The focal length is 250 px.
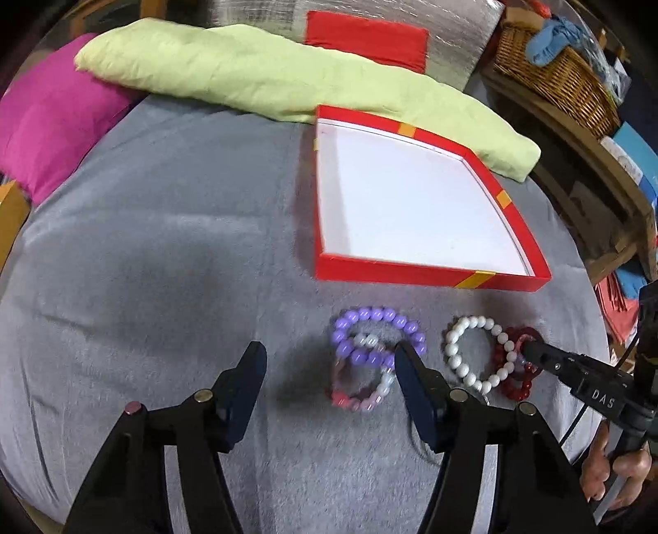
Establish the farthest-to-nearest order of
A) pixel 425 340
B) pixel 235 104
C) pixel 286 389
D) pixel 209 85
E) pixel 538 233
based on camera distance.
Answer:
pixel 538 233, pixel 235 104, pixel 209 85, pixel 425 340, pixel 286 389

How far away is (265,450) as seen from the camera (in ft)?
0.378

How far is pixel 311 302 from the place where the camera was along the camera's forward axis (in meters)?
0.170

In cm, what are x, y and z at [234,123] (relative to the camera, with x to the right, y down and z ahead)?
(-12.8, -21.6, 27.6)

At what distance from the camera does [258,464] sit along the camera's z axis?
110 mm

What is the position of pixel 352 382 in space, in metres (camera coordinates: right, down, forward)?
(0.015, 0.062, 0.146)

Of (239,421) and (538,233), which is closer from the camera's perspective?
(239,421)

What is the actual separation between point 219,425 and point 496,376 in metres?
0.188

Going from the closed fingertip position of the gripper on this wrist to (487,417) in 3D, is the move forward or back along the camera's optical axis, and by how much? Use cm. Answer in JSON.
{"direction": "back", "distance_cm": 6.9}

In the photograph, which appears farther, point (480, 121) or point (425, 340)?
point (480, 121)

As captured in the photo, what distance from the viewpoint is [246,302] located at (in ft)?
0.526

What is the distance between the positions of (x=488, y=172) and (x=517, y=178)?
209mm

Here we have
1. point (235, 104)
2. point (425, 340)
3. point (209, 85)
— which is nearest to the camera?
point (425, 340)

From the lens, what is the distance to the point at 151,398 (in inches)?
4.41

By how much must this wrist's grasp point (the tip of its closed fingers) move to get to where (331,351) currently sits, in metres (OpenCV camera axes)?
(0.002, 0.009, 0.024)

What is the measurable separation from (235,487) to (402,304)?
0.551 feet

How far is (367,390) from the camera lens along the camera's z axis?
0.477 ft

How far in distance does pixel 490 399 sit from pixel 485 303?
0.088m

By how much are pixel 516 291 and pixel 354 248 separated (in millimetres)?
188

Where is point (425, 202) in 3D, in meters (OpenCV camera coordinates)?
(0.104, -0.086, 0.250)

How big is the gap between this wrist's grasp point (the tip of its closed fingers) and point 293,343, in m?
0.031

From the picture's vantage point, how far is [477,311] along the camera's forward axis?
0.194 metres

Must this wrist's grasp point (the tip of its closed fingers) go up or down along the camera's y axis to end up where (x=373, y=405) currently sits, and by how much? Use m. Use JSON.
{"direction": "down", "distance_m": 0.041}

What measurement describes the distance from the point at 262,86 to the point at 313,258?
261mm

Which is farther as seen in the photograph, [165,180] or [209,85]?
[209,85]

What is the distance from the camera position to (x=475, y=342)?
6.96 inches

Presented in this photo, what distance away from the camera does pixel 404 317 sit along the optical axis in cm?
17.0
